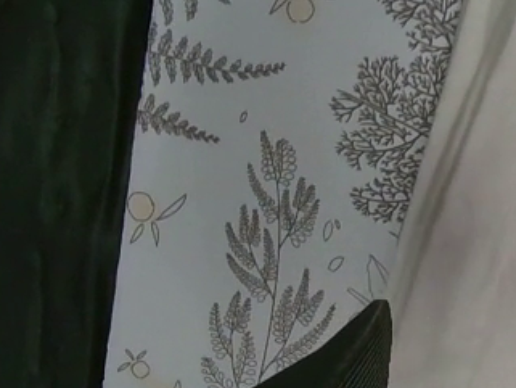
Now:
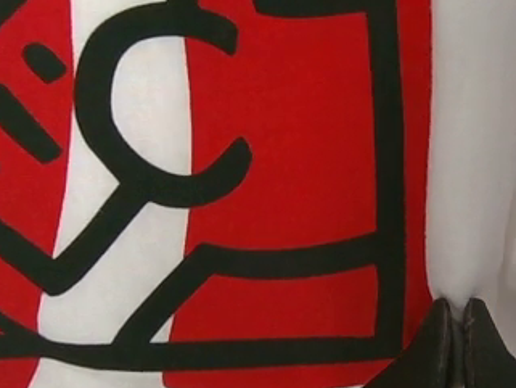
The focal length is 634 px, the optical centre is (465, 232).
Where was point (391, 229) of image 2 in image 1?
out of view
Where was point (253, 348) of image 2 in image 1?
out of view
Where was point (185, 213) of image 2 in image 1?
out of view
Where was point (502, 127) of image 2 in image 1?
out of view
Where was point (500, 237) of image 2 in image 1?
out of view
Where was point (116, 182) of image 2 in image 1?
out of view
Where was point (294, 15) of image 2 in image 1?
out of view
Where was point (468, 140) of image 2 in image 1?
out of view
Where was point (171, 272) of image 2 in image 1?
out of view
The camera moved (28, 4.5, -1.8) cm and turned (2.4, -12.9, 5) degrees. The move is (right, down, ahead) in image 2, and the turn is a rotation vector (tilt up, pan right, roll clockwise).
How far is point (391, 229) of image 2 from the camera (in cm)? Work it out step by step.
In image 1: out of view, so can't triangulate
Depth ≈ 16.0 cm
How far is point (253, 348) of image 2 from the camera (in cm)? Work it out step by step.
In image 1: out of view, so can't triangulate
Depth ≈ 16.9 cm
